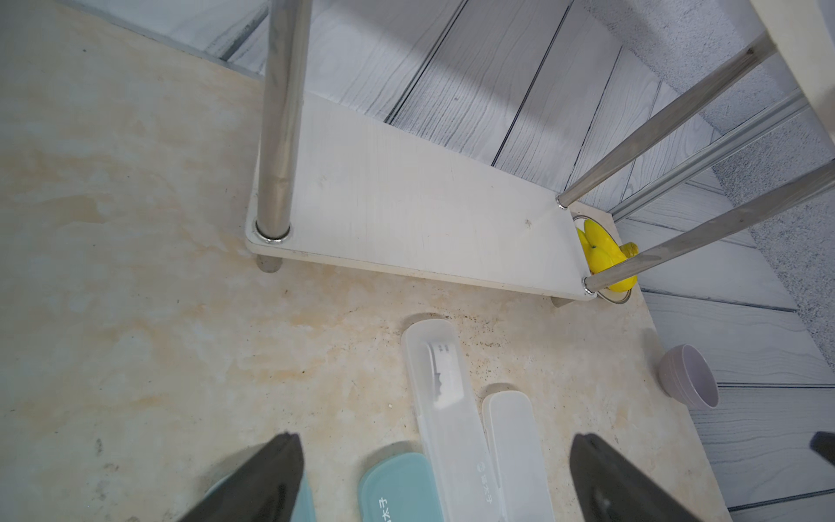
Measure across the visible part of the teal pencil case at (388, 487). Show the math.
Real size ~ 7.6 cm
Edge pixels: (358, 487), (435, 487)
Size in pixels = 435 - 358 = 77 px
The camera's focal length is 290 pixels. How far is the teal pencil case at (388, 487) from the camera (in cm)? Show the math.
Distance = focal length * real size / size in pixels = 290 * 7.6 / 77 = 28.6 cm
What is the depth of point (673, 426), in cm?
56.4
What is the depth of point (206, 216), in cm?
29.2
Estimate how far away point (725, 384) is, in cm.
59.9
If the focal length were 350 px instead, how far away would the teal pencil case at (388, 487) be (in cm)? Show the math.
Distance = focal length * real size / size in pixels = 350 * 7.6 / 77 = 34.5 cm
